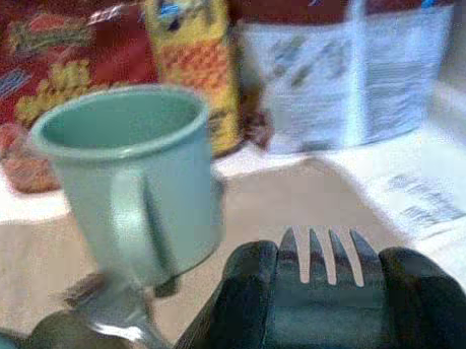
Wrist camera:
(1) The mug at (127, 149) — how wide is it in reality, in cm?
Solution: Close to 7.0 cm.
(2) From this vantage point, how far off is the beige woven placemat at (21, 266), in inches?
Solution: The depth is 9.0 in.
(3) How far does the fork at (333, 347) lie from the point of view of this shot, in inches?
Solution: Roughly 3.0 in from the viewpoint.
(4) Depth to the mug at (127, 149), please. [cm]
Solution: Close to 16.8 cm.
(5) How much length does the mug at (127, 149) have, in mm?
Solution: It's about 105 mm long.
